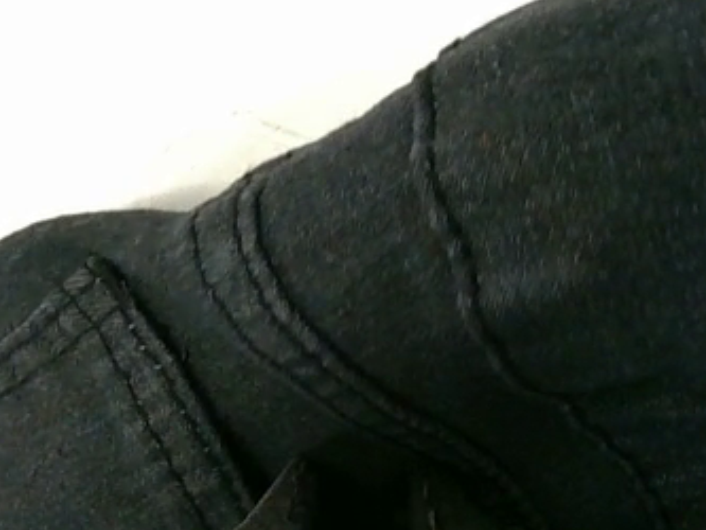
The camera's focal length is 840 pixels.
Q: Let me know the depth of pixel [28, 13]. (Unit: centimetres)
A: 15.4 cm.
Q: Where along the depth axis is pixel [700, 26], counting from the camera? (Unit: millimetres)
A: 97 mm.
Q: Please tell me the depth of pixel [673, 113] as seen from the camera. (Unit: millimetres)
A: 99 mm.
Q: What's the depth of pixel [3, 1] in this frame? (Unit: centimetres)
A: 15.5 cm.
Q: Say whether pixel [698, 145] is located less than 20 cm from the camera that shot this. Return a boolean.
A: True
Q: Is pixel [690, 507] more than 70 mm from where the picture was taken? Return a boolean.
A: True
